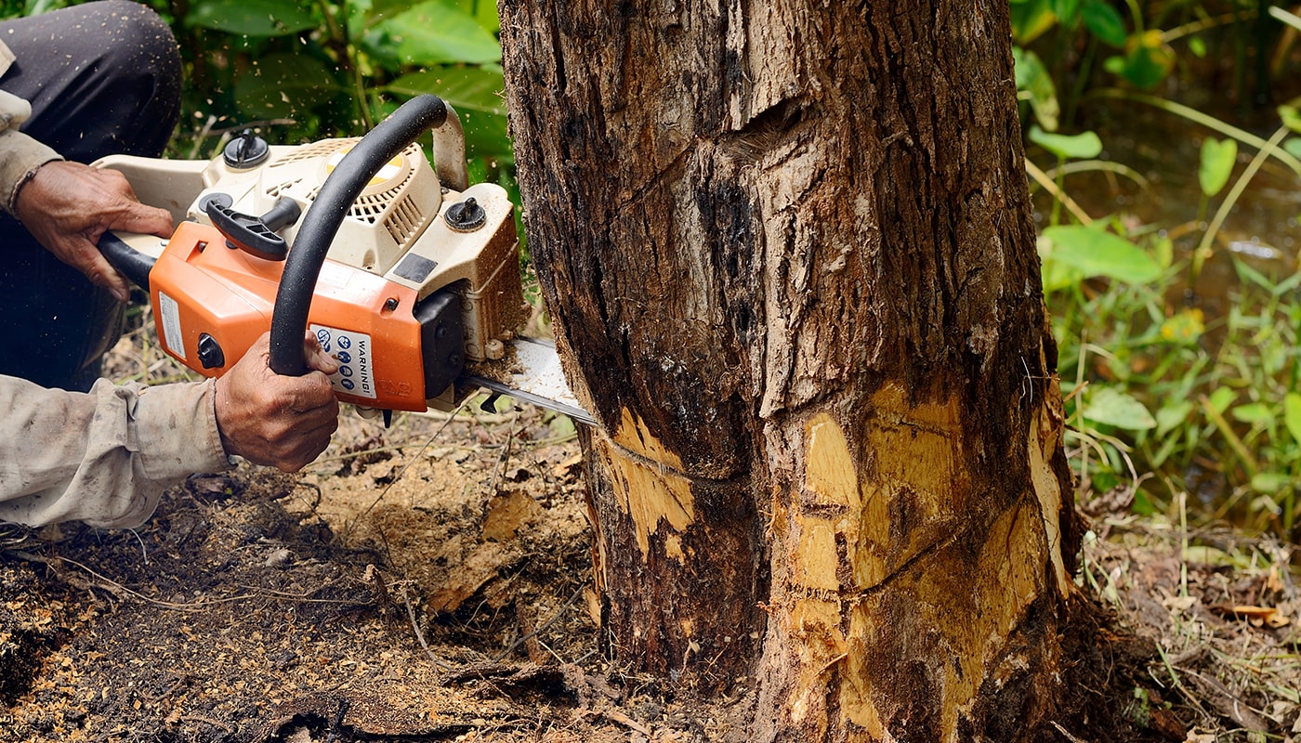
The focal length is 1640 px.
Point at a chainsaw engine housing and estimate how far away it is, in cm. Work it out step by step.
Pixel: (367, 280)
Edge pixels: (133, 241), (523, 304)
Size in pixels = sqrt((523 - 133)**2 + (304 - 241)**2) = 395 px
Real size ~ 34.5 cm
Depth = focal length * real size / size in pixels = 1640 * 34.5 / 395 = 143.2 cm
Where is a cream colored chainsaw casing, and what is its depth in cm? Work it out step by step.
Pixel: (370, 226)
Edge pixels: (97, 162), (518, 272)
Size in pixels = sqrt((518 - 97)**2 + (272 - 162)**2) = 435 px
Real size ~ 38.2 cm
Depth = focal length * real size / size in pixels = 1640 * 38.2 / 435 = 144.0 cm
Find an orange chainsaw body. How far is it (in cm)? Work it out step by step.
Pixel: (243, 304)
Edge pixels: (150, 278), (423, 360)
Size in pixels = sqrt((423 - 150)**2 + (360 - 278)**2) = 285 px
Real size ~ 24.9 cm
Depth = focal length * real size / size in pixels = 1640 * 24.9 / 285 = 143.3 cm
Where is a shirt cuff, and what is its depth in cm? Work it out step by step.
Pixel: (177, 431)
Edge pixels: (164, 384), (190, 474)
Size in pixels = sqrt((190 - 164)**2 + (474 - 384)**2) = 94 px
Real size ~ 8.4 cm
Depth = focal length * real size / size in pixels = 1640 * 8.4 / 94 = 146.6 cm
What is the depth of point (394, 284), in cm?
139.0
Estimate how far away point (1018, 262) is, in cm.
127.8
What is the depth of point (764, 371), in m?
1.255
